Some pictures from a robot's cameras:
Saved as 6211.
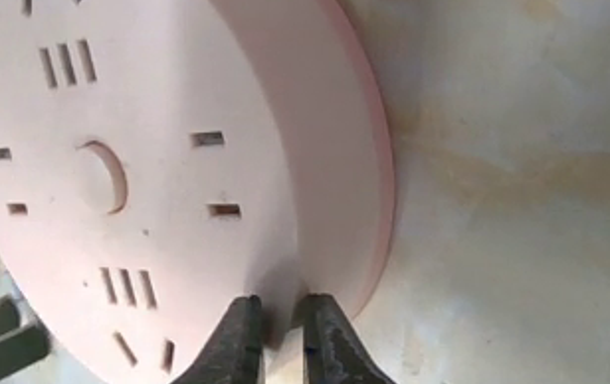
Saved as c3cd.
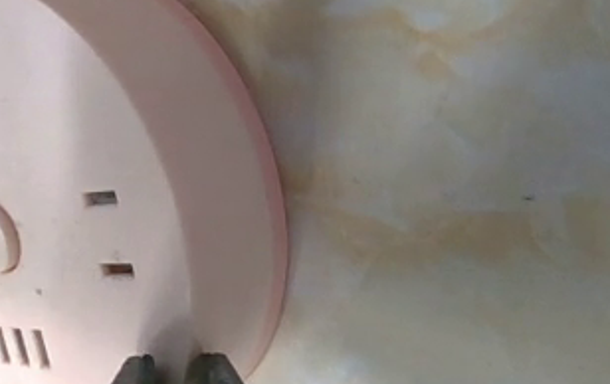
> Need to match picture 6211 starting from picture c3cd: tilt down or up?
down
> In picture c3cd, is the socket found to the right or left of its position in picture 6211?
left
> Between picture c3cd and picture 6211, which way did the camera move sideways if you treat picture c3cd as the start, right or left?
left
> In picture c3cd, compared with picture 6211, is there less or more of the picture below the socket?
less
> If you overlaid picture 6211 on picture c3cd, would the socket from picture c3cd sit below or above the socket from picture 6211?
below
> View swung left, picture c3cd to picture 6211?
yes
